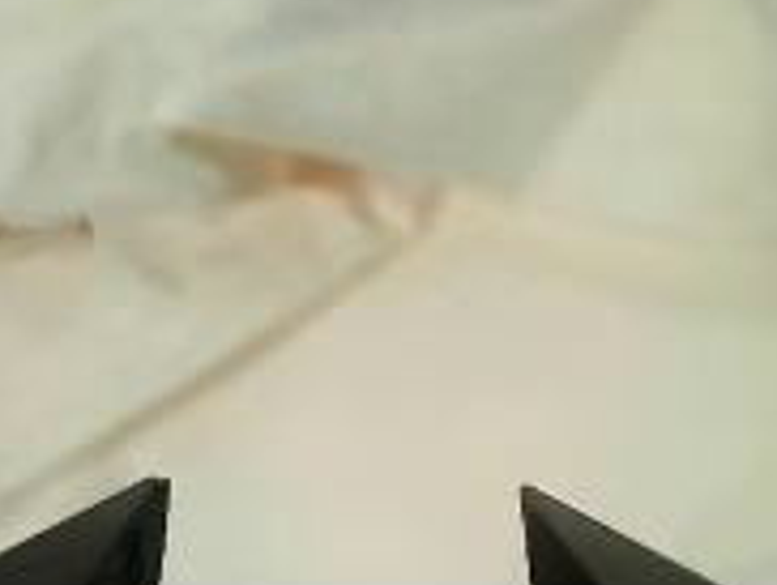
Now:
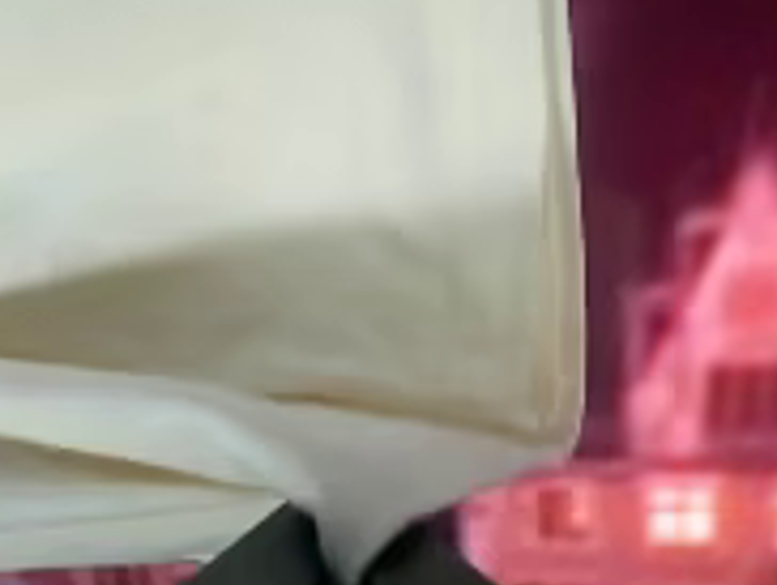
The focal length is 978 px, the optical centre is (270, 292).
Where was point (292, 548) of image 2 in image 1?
on the gripper
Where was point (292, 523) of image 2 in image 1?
on the gripper
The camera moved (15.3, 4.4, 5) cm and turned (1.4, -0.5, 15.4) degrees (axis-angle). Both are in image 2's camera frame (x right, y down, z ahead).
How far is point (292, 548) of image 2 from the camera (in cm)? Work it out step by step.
Match in image 1: it moves with the camera, so can't triangulate
Depth ≈ 12.9 cm
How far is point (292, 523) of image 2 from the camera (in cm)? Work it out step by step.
Match in image 1: it moves with the camera, so can't triangulate
Depth ≈ 14.0 cm
